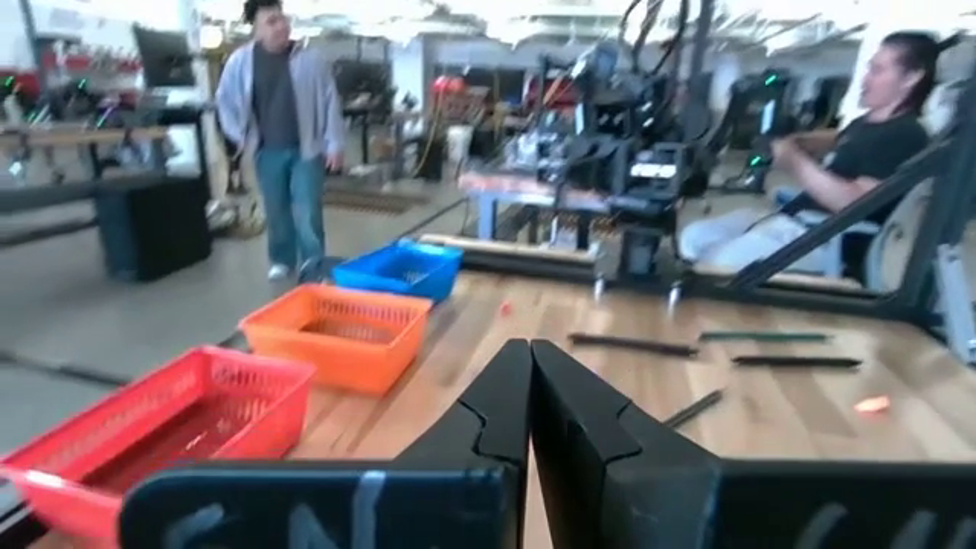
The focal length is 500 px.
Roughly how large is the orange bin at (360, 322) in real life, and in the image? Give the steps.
True span ≈ 16.3 cm
Edges: (242, 324), (418, 349)
Span in pixels = √((418 - 242)² + (349 - 324)²) = 178 px
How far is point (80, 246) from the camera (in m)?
3.403
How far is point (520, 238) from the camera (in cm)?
259.3
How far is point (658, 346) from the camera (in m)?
0.553
